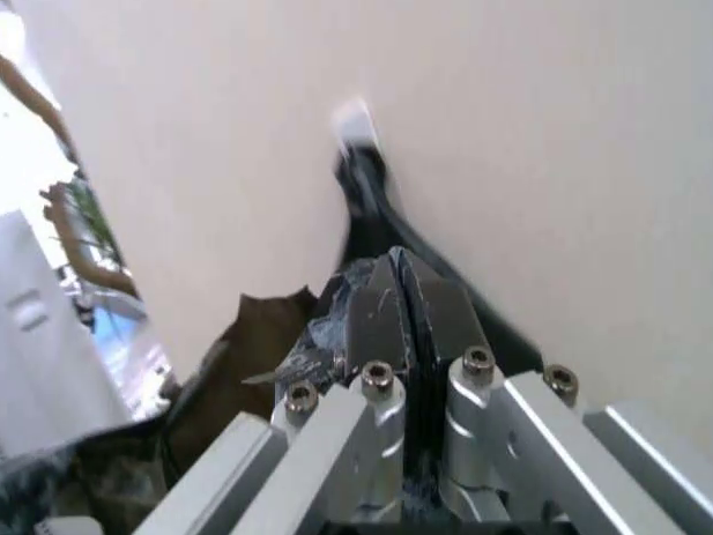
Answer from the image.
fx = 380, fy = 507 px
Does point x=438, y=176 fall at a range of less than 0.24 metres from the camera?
nope
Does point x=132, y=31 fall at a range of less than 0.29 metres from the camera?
nope
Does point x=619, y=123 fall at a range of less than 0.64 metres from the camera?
yep
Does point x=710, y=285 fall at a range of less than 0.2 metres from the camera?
nope
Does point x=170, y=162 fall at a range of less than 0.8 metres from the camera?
yep
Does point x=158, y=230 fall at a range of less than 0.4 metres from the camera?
nope
